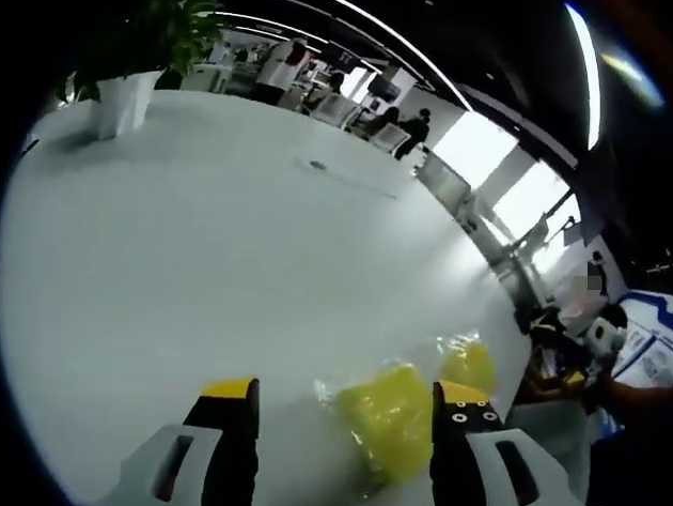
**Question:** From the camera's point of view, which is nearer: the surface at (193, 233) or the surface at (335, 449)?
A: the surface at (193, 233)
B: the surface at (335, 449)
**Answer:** B: the surface at (335, 449)

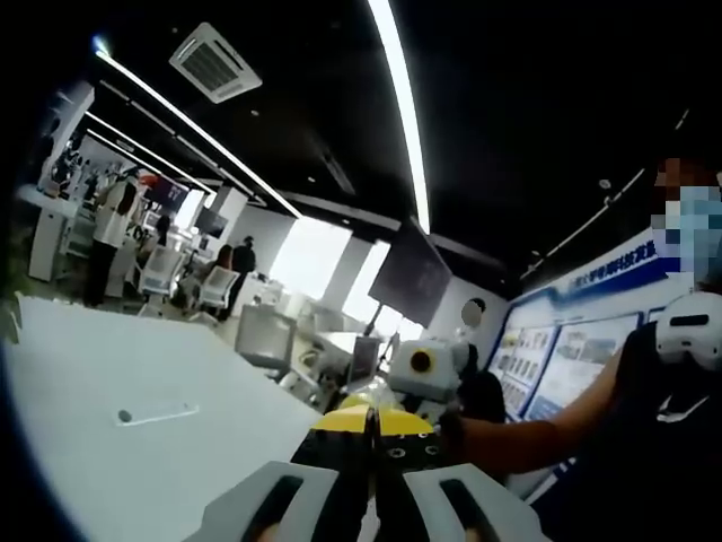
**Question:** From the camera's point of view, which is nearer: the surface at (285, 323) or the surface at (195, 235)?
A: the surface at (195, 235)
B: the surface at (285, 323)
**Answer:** B: the surface at (285, 323)

